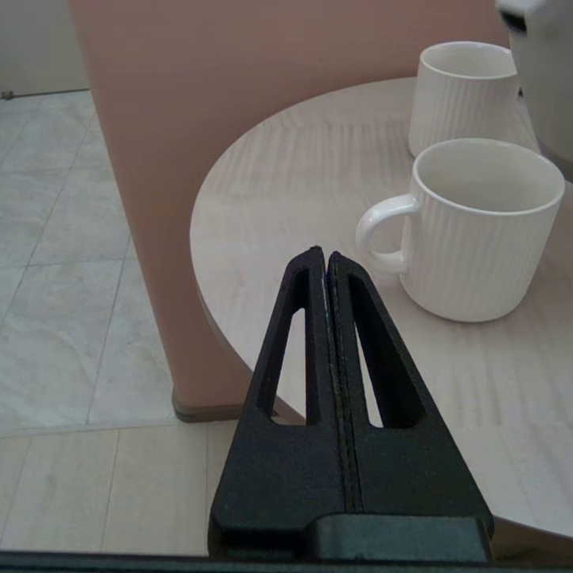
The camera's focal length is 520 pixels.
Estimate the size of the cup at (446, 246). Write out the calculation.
Real size: about 12.1 cm
Edge pixels: (423, 306), (489, 140)
Size in pixels = sqrt((489 - 423)^2 + (306 - 140)^2) = 179 px
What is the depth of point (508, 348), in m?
0.329
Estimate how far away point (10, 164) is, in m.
1.776
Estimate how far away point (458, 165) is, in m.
0.352
